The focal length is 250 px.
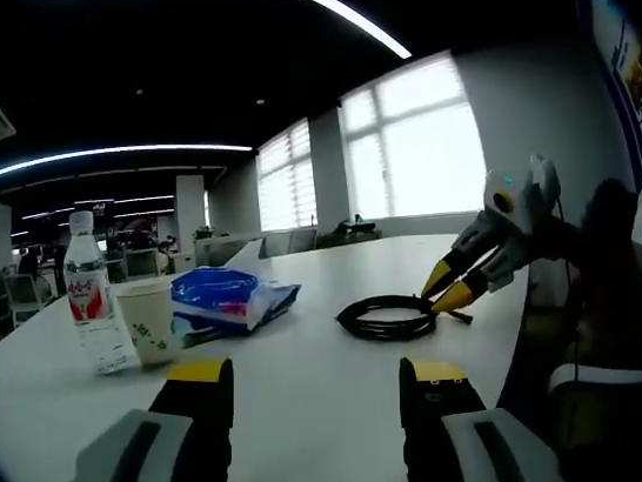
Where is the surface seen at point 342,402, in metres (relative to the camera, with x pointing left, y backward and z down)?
(-0.016, -0.159, 0.122)

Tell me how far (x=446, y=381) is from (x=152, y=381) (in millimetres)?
257

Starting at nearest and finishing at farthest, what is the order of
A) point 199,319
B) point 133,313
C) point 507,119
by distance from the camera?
1. point 133,313
2. point 199,319
3. point 507,119

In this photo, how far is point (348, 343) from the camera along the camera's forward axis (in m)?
0.26

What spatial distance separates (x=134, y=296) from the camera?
0.20 meters

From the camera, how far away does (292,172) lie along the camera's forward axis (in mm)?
4192

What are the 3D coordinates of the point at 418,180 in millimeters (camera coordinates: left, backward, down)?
(-1066, -2546, -669)

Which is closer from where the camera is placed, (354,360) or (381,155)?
(354,360)

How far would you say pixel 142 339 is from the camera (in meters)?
0.20

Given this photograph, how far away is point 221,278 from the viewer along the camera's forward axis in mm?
329

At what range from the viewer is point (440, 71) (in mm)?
2087

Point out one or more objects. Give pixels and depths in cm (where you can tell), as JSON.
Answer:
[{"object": "paper cup", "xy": [147, 320], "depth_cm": 20.8}, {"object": "water bottle", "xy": [89, 306]}, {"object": "white table", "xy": [303, 417], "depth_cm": 14.4}, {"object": "blue packet", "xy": [233, 298], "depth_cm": 30.7}, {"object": "cable", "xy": [386, 318]}]

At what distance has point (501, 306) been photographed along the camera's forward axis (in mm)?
273

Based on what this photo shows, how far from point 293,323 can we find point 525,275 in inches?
18.00

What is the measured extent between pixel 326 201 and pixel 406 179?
4.231ft

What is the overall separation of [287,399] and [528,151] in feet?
8.17

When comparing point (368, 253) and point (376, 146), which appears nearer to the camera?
point (368, 253)

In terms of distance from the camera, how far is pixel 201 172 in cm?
518.3
